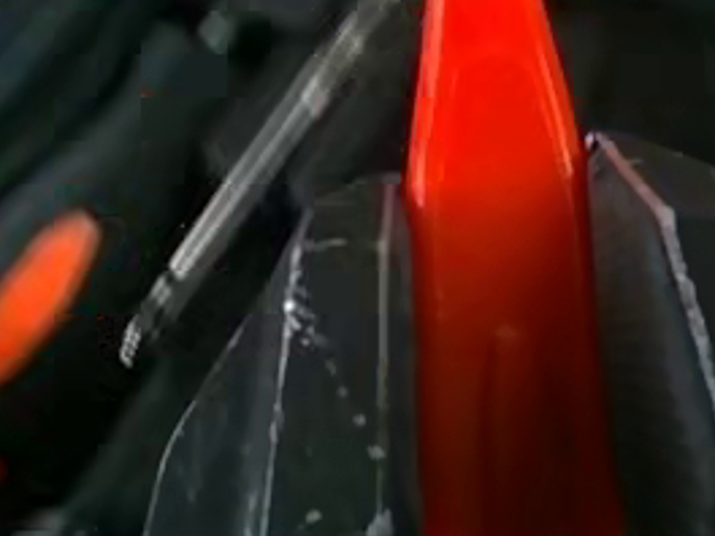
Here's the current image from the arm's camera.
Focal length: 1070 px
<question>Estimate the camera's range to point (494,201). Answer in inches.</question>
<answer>Point (494,201) sits about 3.5 inches away.</answer>
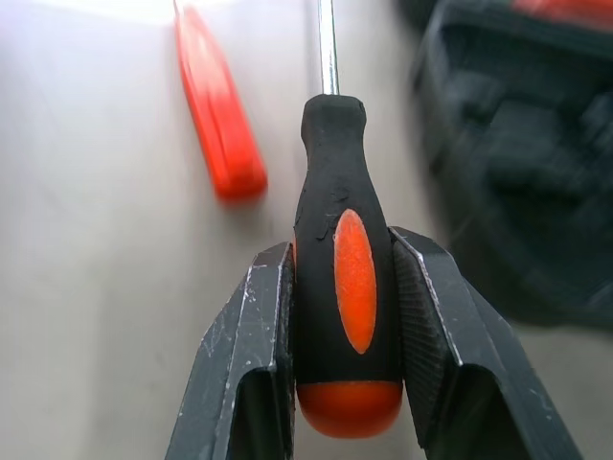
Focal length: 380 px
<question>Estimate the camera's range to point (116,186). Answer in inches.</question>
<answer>Point (116,186) sits about 4.7 inches away.</answer>
